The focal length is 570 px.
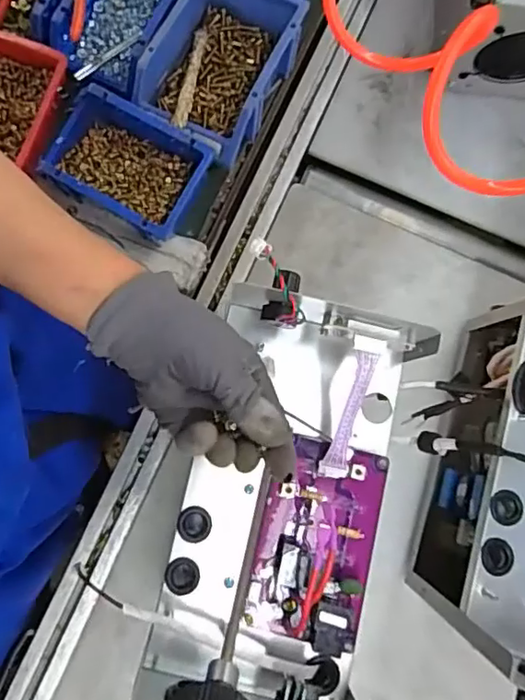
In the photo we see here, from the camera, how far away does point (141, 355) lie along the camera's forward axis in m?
0.350

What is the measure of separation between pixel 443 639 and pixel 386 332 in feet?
1.125

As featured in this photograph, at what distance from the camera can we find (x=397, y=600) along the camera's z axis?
59.0 centimetres

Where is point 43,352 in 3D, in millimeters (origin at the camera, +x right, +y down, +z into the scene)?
(-174, -2, 449)

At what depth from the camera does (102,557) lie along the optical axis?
57.8 cm

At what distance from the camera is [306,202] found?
24.83 inches

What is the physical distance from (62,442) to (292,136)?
417mm

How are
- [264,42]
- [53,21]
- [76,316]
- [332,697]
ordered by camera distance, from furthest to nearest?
1. [264,42]
2. [53,21]
3. [332,697]
4. [76,316]

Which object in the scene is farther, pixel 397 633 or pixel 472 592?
pixel 397 633

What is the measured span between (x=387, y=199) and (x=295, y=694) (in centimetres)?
48.9

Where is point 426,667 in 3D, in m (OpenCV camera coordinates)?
(0.151, 0.290, 0.583)

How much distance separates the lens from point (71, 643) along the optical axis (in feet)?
1.874

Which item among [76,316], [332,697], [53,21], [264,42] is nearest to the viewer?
[76,316]

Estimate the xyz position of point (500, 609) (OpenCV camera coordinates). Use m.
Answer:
(0.179, 0.191, 0.470)

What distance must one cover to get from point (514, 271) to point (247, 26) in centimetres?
40.3

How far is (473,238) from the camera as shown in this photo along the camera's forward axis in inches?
25.90

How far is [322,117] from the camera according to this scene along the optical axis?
2.093 feet

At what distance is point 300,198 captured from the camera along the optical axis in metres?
0.630

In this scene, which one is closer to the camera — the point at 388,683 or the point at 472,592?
the point at 472,592

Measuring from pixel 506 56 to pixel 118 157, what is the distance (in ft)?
1.372

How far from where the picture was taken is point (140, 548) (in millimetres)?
573

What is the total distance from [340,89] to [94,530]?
551mm
